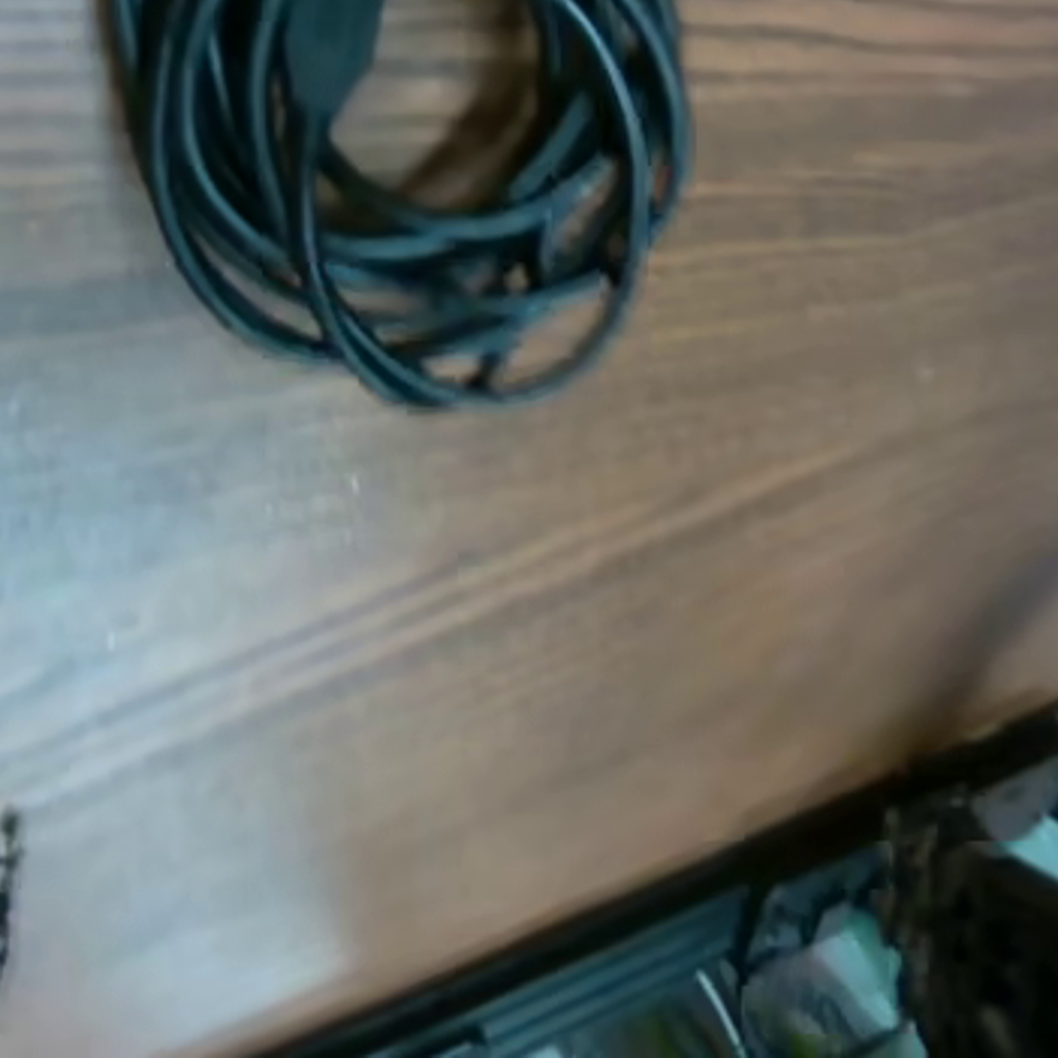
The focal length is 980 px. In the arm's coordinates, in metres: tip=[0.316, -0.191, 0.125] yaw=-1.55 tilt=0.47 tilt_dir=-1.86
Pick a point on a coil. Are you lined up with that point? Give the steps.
Coil: pixel (393, 155)
Spot straight below the gripper: (160, 337)
Error right in the picture ≈ 0.051 m
Error up in the picture ≈ 0.031 m
Picture right, in the arm's axes = (cos(yaw), sin(yaw)) = (cos(-1.55), sin(-1.55)) = (0.021, -1.000)
Picture up, in the arm's axes = (-sin(yaw), cos(yaw)) = (1.000, 0.021)
Move = error right · picture right + error up · picture up = 0.051 · (0.021, -1.000) + 0.031 · (1.000, 0.021) = (0.032, -0.050) m
New position = tip + move = (0.316, -0.191) + (0.032, -0.050) = (0.348, -0.241) m
Distance to move = √(0.032² + (-0.050)²) = 0.059 m
Lined up (within 0.02 m)? 0.059 ≥ 0.02, so no
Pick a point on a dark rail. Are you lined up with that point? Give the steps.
Dark rail: pixel (764, 854)
Spot straight below the gripper: (160, 337)
Error right in the picture ≈ 0.218 m
Error up in the picture ≈ -0.282 m
Picture right, in the arm's axes = (cos(yaw), sin(yaw)) = (cos(-1.55), sin(-1.55)) = (0.021, -1.000)
Picture up, in the arm's axes = (-sin(yaw), cos(yaw)) = (1.000, 0.021)
Move = error right · picture right + error up · picture up = 0.218 · (0.021, -1.000) + (-0.282) · (1.000, 0.021) = (-0.277, -0.224) m
New position = tip + move = (0.316, -0.191) + (-0.277, -0.224) = (0.039, -0.415) m
Distance to move = √((-0.277)² + (-0.224)²) = 0.356 m
Lined up (within 0.02 m)? 0.356 ≥ 0.02, so no
